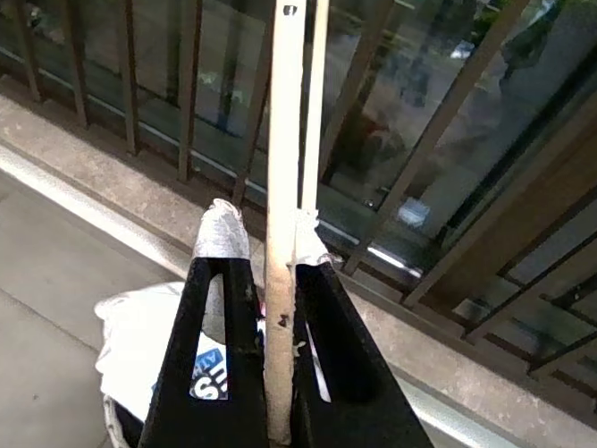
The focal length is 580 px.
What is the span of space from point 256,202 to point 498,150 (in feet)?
1.595

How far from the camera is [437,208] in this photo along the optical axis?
3.203 ft

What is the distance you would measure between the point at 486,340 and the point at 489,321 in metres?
0.088

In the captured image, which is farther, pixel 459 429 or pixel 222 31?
pixel 459 429

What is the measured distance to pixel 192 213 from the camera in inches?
47.76

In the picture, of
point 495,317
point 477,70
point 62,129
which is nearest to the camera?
point 477,70

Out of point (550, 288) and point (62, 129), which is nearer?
point (550, 288)

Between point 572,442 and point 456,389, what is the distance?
21.6 centimetres

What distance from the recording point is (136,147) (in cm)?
119.9

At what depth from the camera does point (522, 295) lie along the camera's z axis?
97.4 cm

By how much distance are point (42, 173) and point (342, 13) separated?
0.920m

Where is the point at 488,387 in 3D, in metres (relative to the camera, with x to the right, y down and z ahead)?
(0.349, 0.307, 1.146)

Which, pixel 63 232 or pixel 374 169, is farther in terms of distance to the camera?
pixel 63 232

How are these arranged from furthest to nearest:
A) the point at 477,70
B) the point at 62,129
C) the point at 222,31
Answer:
the point at 62,129
the point at 222,31
the point at 477,70

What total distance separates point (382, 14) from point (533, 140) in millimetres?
252

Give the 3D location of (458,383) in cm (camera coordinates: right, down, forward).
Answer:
(29.4, 30.0, 114.2)

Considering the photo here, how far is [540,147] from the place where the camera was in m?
0.787

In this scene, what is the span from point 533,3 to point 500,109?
0.155 meters

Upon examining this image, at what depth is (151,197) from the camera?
48.00 inches

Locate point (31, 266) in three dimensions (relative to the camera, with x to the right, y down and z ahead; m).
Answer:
(-0.668, 0.106, 1.377)

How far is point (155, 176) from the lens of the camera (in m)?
1.220

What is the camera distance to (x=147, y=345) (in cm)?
96.7

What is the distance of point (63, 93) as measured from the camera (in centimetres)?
120.5
